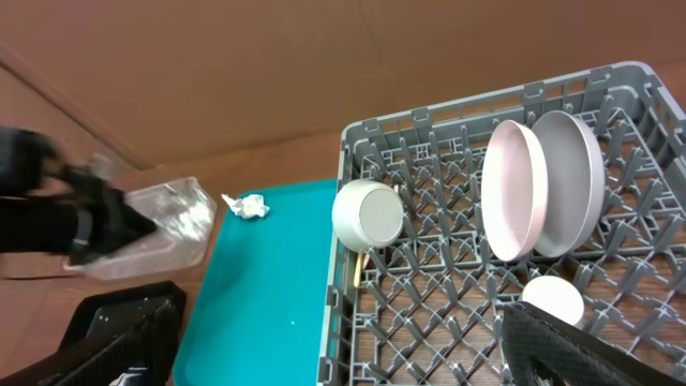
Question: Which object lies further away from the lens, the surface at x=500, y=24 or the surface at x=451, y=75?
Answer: The surface at x=451, y=75

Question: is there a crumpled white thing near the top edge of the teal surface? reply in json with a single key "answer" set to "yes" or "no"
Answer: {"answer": "yes"}

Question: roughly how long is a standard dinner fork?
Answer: a standard dinner fork is about 18 to 20 cm long.

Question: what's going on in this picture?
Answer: a gripper's view looks down on a grey dish rack holding a few dishes, next to a teal surface with a crumpled white thing on it, a clear plastic container and a black bin.

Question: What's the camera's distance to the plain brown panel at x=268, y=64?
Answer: ~72.1 cm

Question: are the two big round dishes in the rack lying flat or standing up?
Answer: they're standing up on their edges, side by side.

